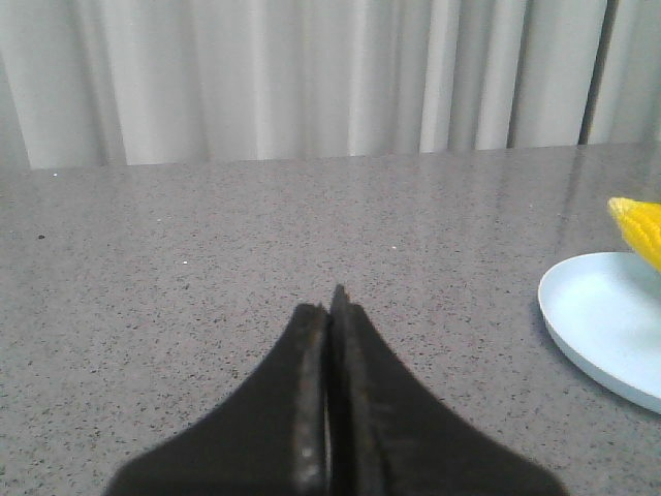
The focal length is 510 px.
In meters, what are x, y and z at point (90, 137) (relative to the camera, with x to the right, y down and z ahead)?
(-0.332, -0.120, 0.704)

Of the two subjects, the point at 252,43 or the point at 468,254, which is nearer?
the point at 468,254

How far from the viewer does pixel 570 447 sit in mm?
287

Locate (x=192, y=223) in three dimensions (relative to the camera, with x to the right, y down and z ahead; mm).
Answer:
(-149, -2, 546)

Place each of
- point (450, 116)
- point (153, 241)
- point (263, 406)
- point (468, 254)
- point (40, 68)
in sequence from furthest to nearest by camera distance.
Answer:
1. point (450, 116)
2. point (40, 68)
3. point (153, 241)
4. point (468, 254)
5. point (263, 406)

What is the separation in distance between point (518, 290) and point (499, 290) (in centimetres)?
1.6

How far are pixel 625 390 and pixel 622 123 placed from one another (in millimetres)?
608

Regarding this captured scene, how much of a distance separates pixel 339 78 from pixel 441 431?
26.36 inches

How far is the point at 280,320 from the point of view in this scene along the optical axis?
392 mm

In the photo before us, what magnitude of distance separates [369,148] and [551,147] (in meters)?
0.276

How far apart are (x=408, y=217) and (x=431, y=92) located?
25.0 centimetres

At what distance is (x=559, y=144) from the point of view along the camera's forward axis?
0.776 m

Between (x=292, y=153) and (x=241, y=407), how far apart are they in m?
0.676

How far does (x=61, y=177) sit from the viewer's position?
2.207 feet

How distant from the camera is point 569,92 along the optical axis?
0.743 metres

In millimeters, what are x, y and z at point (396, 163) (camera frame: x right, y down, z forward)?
(91, -86, 709)

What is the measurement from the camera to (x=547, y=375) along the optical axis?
1.105 ft

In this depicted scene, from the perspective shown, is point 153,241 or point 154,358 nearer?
point 154,358

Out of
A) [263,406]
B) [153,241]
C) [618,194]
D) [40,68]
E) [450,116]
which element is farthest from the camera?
[450,116]

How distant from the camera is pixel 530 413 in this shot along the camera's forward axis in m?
0.309

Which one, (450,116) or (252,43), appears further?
(450,116)

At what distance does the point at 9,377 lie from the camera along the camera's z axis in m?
0.341

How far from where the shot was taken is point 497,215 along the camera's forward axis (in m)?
0.555
